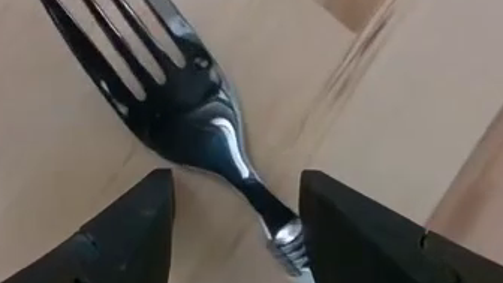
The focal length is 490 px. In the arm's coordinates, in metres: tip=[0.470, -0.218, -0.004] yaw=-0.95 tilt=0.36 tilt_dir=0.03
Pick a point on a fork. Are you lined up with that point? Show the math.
Fork: at (183, 119)
Where the gripper would land: (242, 193)
Gap right in the image: about -0.014 m
Gap up in the image: about 0.018 m
Image right, in the arm's axes = (cos(yaw), sin(yaw)) = (cos(-0.95), sin(-0.95)) = (0.582, -0.813)
Image up, in the arm's axes = (-sin(yaw), cos(yaw)) = (0.813, 0.582)
Move = gap right * image right + gap up * image up = -0.014 * (0.582, -0.813) + 0.018 * (0.813, 0.582) = (0.006, 0.022) m
New position = tip + move = (0.470, -0.218) + (0.006, 0.022) = (0.476, -0.196) m
Length of the move = sqrt(0.006^2 + 0.022^2) = 0.023 m
Lined up (within 0.02 m)? 0.023 >= 0.02, so no
